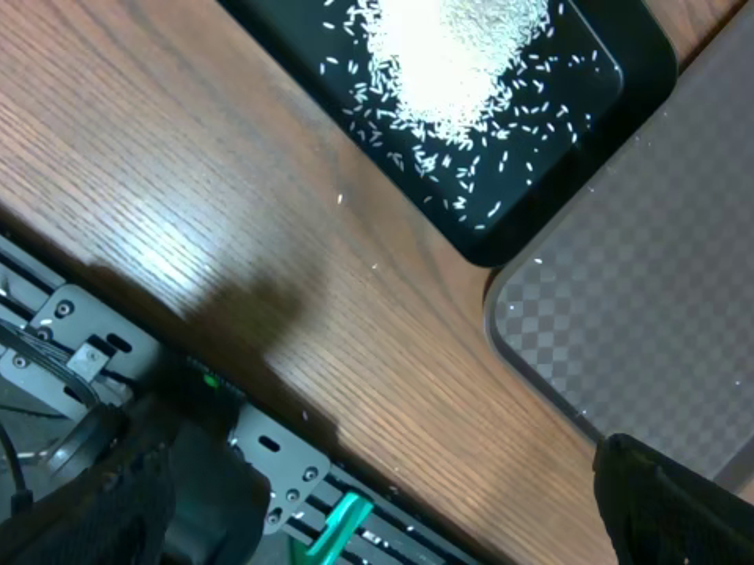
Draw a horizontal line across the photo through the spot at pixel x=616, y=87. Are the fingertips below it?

Yes.

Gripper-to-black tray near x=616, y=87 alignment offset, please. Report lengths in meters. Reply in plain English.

To line the gripper up with the black tray, it should move 0.164 metres to the right and 0.039 metres up.

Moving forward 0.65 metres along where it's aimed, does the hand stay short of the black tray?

no

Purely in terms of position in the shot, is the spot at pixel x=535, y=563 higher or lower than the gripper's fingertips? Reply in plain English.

The spot at pixel x=535, y=563 is lower in the shot.

